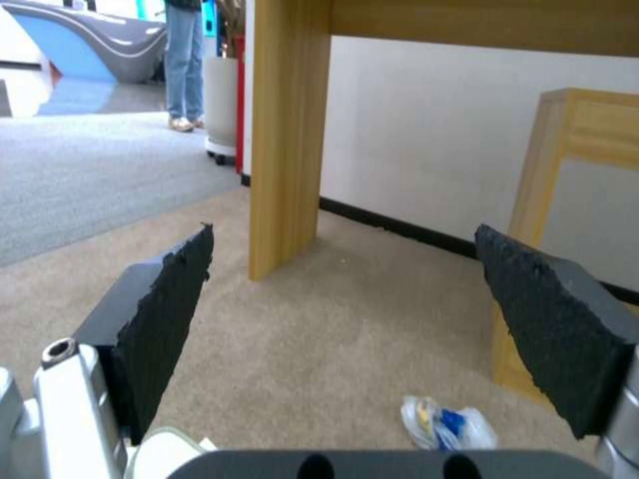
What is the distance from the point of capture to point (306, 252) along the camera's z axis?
1138 mm

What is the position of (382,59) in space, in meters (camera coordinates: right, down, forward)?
(0.248, -0.537, 1.274)

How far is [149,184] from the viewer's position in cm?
153.8

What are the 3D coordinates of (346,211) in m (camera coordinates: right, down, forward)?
(0.118, -0.091, 1.444)

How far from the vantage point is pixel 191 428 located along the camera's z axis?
21.52 inches

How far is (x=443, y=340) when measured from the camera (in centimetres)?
81.6

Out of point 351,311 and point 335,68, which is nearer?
point 351,311

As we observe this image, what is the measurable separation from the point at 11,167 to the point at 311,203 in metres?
1.514

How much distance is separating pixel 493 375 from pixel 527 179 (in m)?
0.380

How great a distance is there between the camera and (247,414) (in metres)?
0.582

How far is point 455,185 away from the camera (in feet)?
4.057

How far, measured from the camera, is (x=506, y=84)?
1.109 meters

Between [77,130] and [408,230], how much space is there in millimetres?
2470

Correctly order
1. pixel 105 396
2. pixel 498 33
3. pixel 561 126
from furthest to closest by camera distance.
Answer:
pixel 498 33 > pixel 561 126 > pixel 105 396

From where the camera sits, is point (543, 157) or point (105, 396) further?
point (543, 157)

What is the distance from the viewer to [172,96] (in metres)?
2.642

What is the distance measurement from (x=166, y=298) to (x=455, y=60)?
130.4 cm

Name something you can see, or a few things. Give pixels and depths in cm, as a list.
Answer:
- low wooden shelf [600, 130]: 55.2 cm
